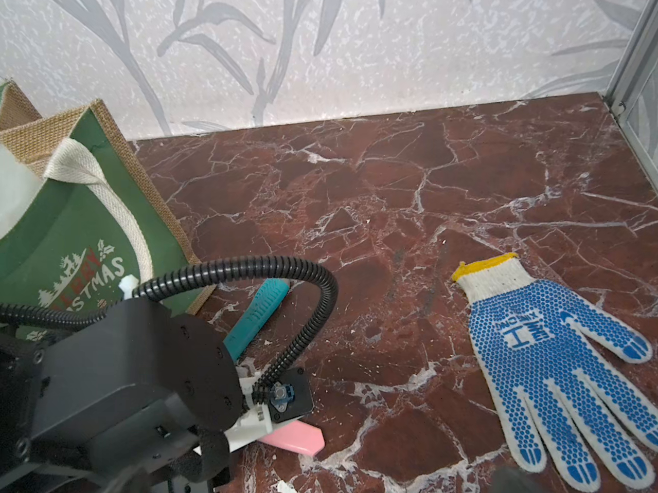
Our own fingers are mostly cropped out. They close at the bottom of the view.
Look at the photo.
Please estimate the fingertips' distance from the glove. (Unit: mm) approx. 314 millimetres
